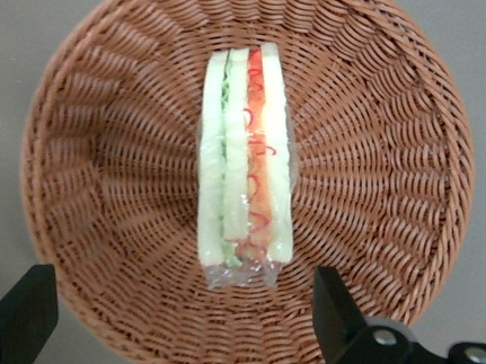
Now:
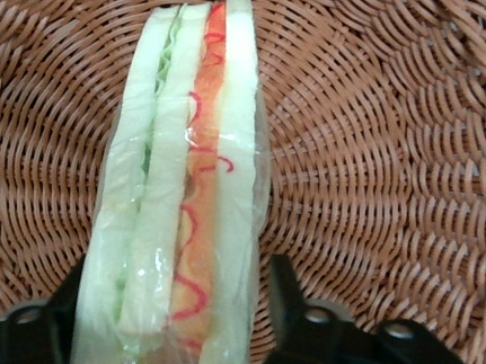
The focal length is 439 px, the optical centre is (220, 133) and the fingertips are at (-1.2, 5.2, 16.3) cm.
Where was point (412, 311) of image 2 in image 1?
[394, 251]
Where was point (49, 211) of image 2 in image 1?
[139, 193]
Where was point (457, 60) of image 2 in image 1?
[412, 80]
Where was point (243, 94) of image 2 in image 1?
[277, 108]
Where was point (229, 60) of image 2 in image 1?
[266, 87]
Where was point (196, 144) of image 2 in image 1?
[253, 139]
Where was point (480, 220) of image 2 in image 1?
[434, 184]
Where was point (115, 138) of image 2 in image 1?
[203, 138]
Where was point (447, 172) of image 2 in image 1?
[412, 154]
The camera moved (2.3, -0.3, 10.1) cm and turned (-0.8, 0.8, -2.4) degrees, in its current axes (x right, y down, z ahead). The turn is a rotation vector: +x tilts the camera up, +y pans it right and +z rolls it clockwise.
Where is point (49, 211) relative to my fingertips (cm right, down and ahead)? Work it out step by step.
In image 1: (139, 193)
Lens distortion: small
Without the rotation = (139, 193) rotated by (0.8, -0.8, 2.4) degrees = (130, 183)
Disparity in x = 130 - 49 = 81 px
Pixels from centre = 130 - 220 = -90 px
Depth = (focal length * move right - pixels from centre * move ahead) / disparity = (439 * 2.3 - (-90) * 10.1) / 81 = (1009.7 - (-909)) / 81 = 1918.7 / 81 = 23.7 cm
Right of the camera = (x - centre x) * depth / focal length = (49 - 220) * 23.7 / 439 = -9.2 cm
Down from the camera = (y - centre y) * depth / focal length = (211 - 133) * 23.7 / 439 = 4.2 cm
Offset = (right, down, depth) - fingertips = (-9.2, 4.2, 23.7) - (-1.2, 5.2, 16.3) = (-8.0, -1.0, 7.4) cm
If I closed now, would that point be between the fingertips? no
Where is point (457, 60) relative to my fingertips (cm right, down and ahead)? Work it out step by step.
In image 1: (412, 80)
Lens distortion: small
Without the rotation = (412, 80) rotated by (0.8, -0.8, 2.4) degrees = (407, 82)
Disparity in x = 407 - 457 = -50 px
Pixels from centre = 407 - 220 = 187 px
Depth = (focal length * move right - pixels from centre * move ahead) / disparity = (439 * 2.3 - 187 * 10.1) / (-50) = (1009.7 - 1888.7) / (-50) = -879 / (-50) = 17.6 cm
Right of the camera = (x - centre x) * depth / focal length = (457 - 220) * 17.6 / 439 = 9.5 cm
Down from the camera = (y - centre y) * depth / focal length = (60 - 133) * 17.6 / 439 = -2.9 cm
Offset = (right, down, depth) - fingertips = (9.5, -2.9, 17.6) - (-1.2, 5.2, 16.3) = (10.7, -8.1, 1.3) cm
If I closed now, would that point be between the fingertips? no
